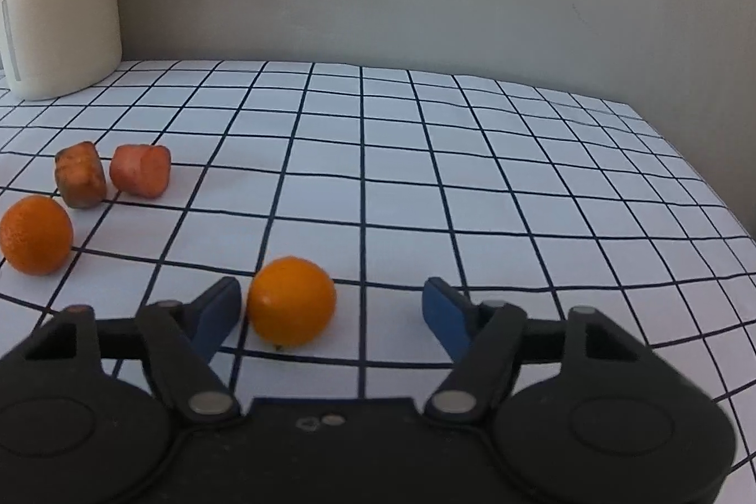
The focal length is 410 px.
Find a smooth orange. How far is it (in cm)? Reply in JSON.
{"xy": [289, 307], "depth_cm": 12.7}
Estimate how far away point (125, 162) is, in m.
0.209
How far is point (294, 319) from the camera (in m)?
0.127
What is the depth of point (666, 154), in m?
0.317
